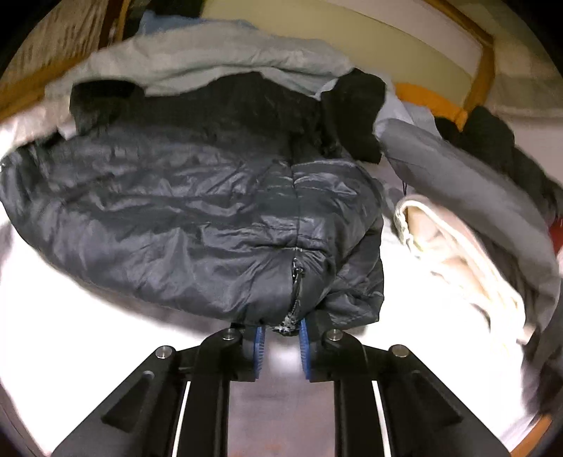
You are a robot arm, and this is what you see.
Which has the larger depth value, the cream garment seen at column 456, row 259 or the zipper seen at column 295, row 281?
The cream garment.
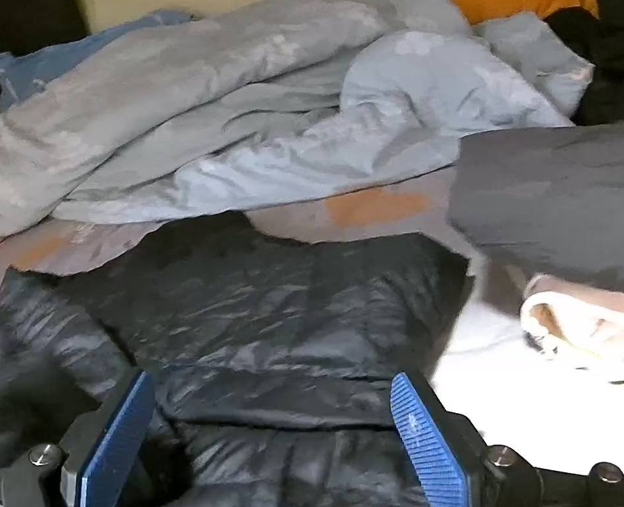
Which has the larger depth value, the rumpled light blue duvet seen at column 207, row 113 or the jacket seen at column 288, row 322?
The rumpled light blue duvet.
